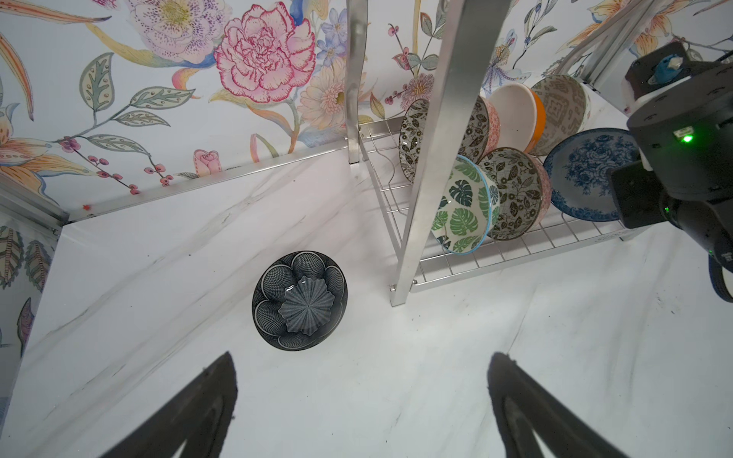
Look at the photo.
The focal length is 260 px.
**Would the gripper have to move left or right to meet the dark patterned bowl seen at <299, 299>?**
left

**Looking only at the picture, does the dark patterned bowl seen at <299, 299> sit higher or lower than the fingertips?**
higher

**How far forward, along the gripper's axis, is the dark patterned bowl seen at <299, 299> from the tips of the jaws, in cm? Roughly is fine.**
21

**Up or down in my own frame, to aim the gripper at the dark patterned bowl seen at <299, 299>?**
down

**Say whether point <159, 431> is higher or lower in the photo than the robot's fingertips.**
lower

